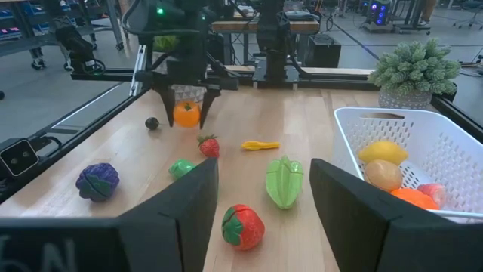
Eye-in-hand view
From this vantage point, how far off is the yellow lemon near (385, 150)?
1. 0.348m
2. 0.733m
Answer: 1. 0.348m
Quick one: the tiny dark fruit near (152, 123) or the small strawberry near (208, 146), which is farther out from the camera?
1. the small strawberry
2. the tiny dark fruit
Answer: 2. the tiny dark fruit
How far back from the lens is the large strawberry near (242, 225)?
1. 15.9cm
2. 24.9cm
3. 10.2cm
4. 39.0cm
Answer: 2. 24.9cm
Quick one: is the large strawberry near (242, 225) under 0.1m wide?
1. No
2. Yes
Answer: 2. Yes
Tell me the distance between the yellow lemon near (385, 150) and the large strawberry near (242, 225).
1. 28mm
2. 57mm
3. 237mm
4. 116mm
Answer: 3. 237mm
